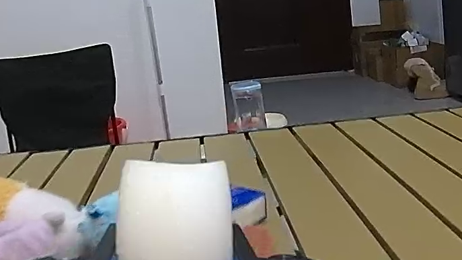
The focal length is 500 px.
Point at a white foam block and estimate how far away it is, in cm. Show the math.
Position in the image: (173, 256)
Endpoints: (116, 257), (232, 257)
Apparent size = 232 − 116 = 116 px
True size ≈ 2.7 cm
Distance = focal length × true size / apparent size = 500 × 2.7 / 116 = 11.6 cm
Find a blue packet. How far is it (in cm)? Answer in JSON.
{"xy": [249, 202], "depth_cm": 37.0}
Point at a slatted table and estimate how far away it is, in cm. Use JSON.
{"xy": [409, 225], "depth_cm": 33.4}
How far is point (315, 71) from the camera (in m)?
4.035
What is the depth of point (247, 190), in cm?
38.2
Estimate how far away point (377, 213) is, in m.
0.365
